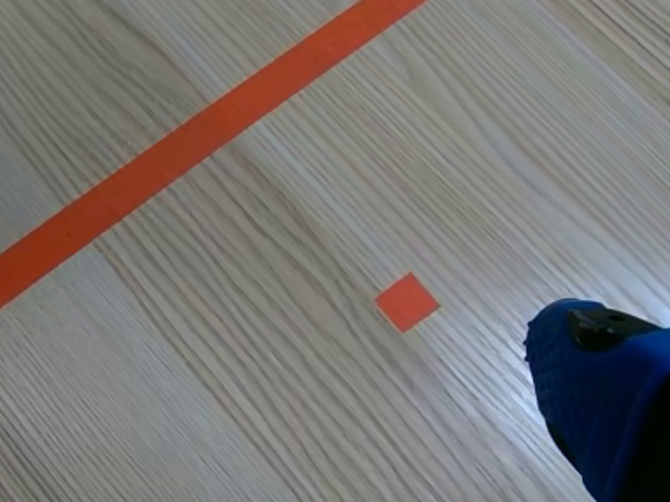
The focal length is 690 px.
the spot at pixel x=623, y=501/the spot at pixel x=176, y=318 farther from lens ... the spot at pixel x=176, y=318
measured depth of the spot at pixel x=425, y=351 ... 11 inches
camera proximity the spot at pixel x=409, y=0 vs the spot at pixel x=199, y=265 ... the spot at pixel x=199, y=265
distance from camera to the spot at pixel x=204, y=130 ... 12 inches
distance the spot at pixel x=176, y=318 to the spot at pixel x=409, y=21 ... 7 inches
the spot at pixel x=409, y=21 depth (from camera) ... 13 inches
distance the spot at pixel x=199, y=265 to the spot at pixel x=623, y=501 ... 9 inches
